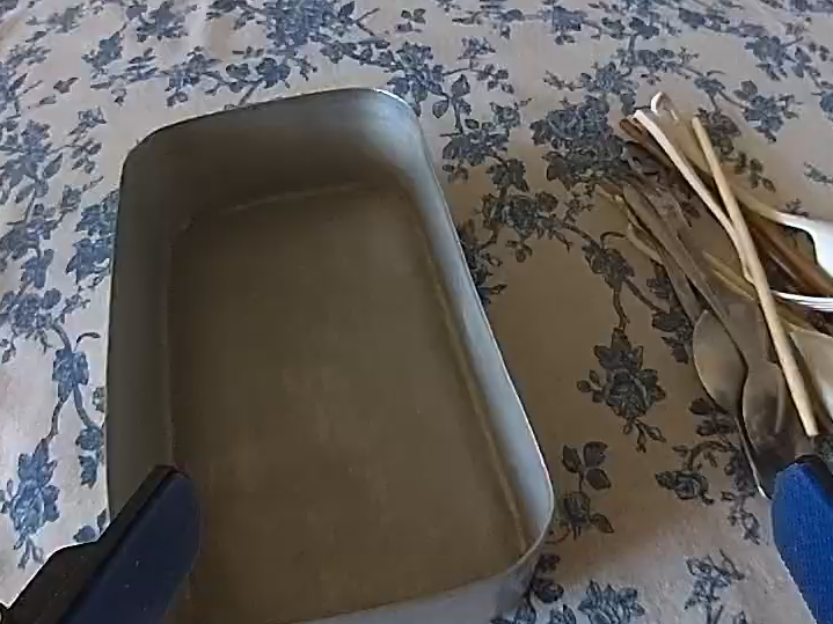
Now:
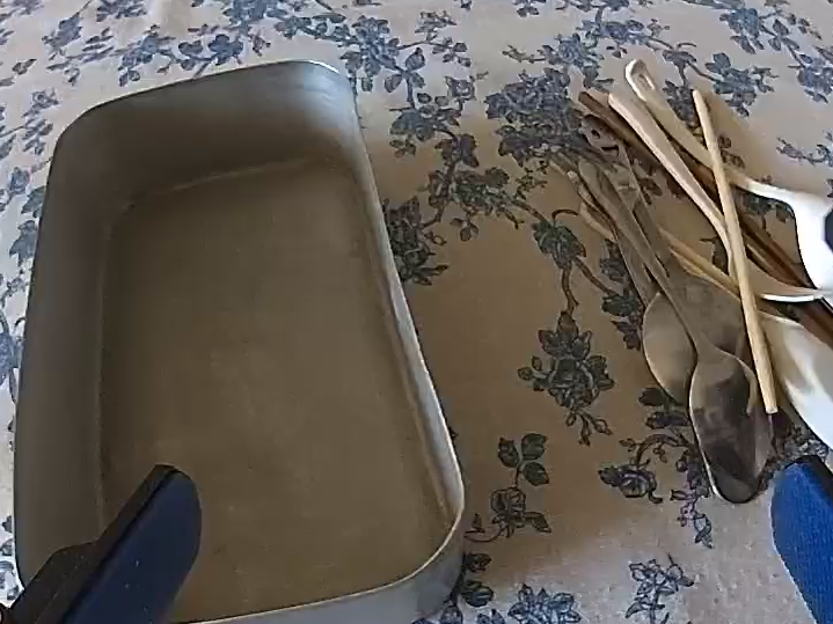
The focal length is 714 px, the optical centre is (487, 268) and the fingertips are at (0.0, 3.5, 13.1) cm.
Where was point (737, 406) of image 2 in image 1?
[778, 414]
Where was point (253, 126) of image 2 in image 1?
[315, 151]
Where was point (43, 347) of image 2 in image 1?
[121, 364]
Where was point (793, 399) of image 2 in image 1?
[828, 407]
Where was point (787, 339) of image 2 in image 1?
[823, 352]
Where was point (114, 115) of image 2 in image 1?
[177, 137]
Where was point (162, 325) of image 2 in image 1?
[230, 342]
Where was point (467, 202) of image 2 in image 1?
[520, 224]
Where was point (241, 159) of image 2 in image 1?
[299, 181]
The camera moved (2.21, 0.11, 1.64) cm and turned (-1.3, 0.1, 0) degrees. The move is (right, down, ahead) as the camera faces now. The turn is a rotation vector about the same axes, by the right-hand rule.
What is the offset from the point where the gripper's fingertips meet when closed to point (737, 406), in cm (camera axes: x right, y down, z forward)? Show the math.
Match in image 1: (778, 414)
Lens distortion: too large to triangulate
Depth by eye ≈ 23.6 cm
Right of the camera ≈ 8.8 cm
Down from the camera ≈ 4.9 cm
From the fingertips = (right, down, depth) − fingertips = (8.8, 4.9, 23.6) − (0.0, 3.5, 13.1) = (8.8, 1.4, 10.5) cm
Between the fingers? no
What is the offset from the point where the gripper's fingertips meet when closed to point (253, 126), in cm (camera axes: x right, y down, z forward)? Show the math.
Match in image 1: (315, 151)
Lens distortion: too large to triangulate
Depth by eye ≈ 28.6 cm
Right of the camera ≈ -9.9 cm
Down from the camera ≈ -6.0 cm
From the fingertips = (right, down, depth) − fingertips = (-9.9, -6.0, 28.6) − (0.0, 3.5, 13.1) = (-9.9, -9.5, 15.5) cm
Between the fingers? no
